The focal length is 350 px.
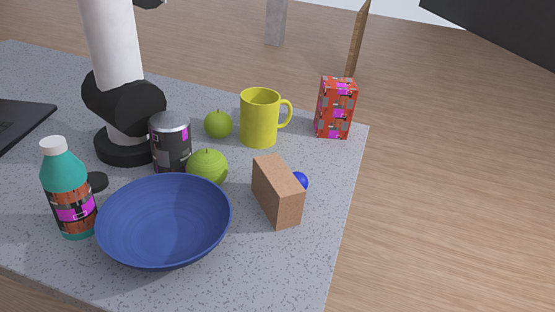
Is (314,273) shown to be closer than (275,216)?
Yes

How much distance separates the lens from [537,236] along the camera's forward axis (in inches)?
58.80

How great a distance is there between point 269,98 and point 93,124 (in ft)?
1.322

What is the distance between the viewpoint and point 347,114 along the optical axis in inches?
31.37

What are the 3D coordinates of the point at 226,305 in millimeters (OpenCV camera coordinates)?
(-68, 200, 469)

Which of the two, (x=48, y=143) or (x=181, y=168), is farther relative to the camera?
(x=181, y=168)

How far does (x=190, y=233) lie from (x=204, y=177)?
4.03 inches

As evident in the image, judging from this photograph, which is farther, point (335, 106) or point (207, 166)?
point (335, 106)

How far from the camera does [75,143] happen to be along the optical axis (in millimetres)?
729

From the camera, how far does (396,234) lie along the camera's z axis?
142.6 cm

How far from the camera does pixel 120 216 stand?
0.548 metres

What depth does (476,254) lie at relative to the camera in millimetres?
1382

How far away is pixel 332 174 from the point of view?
723mm

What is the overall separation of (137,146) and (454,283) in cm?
118.0

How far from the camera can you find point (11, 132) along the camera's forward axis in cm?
71.8

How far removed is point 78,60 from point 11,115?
0.363 metres

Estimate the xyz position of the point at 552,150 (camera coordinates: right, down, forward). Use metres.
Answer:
(1.649, -0.032, 2.103)

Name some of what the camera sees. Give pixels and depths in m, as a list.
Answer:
- bowl (163, 221): 0.572 m
- box (335, 107): 0.786 m
- can (170, 141): 0.615 m
